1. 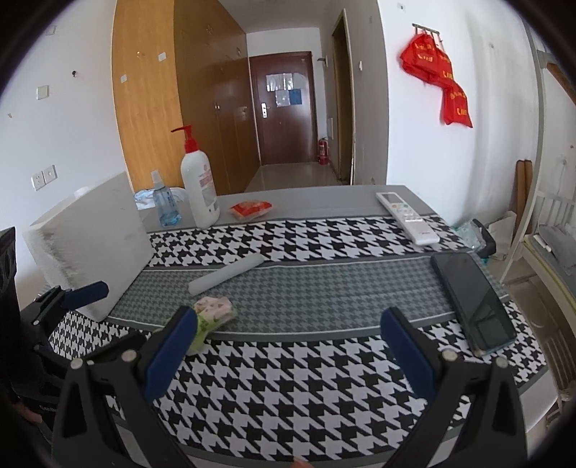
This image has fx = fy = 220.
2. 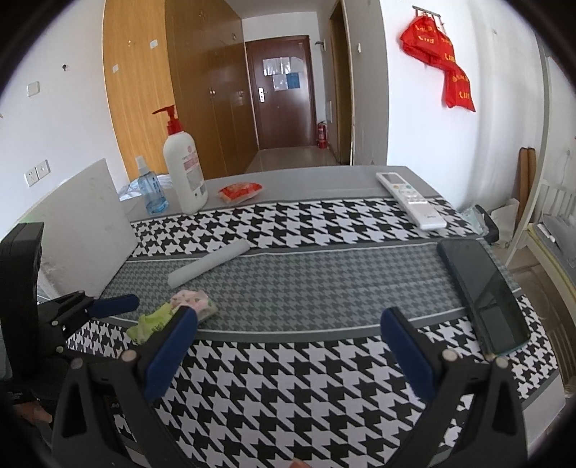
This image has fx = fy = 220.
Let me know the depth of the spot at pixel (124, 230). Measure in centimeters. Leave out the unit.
27.7
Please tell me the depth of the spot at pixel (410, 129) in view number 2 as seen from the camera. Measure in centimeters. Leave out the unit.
101.4
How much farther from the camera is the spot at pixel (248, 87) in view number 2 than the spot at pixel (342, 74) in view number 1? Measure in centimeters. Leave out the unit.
94.1
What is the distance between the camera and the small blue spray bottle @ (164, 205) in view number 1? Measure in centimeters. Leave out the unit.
41.3
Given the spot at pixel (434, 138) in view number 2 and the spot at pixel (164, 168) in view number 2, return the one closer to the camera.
spot at pixel (434, 138) in view number 2
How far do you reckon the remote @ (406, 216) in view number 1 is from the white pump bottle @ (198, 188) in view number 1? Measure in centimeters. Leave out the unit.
36.8
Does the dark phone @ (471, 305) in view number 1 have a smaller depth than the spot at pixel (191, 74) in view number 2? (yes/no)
Yes.
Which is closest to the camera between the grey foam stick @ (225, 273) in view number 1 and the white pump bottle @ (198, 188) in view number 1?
grey foam stick
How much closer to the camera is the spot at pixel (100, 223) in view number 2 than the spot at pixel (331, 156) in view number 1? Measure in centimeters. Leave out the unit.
296.6
